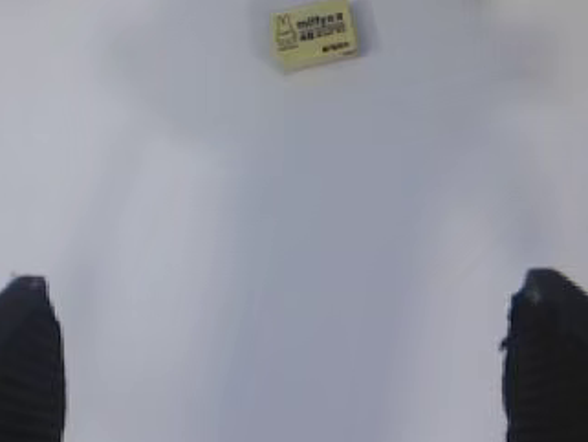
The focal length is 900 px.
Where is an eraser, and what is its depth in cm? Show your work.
Pixel: (314, 33)
Edge pixels: (273, 45), (355, 24)
Apparent size = sqrt((355 - 273)^2 + (45 - 24)^2) = 85 px
Physical size ≈ 3.2 cm
Depth = focal length * physical size / apparent size = 900 * 3.2 / 85 = 33.9 cm
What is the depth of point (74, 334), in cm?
33.9
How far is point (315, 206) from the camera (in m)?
0.34
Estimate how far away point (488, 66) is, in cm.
34.2
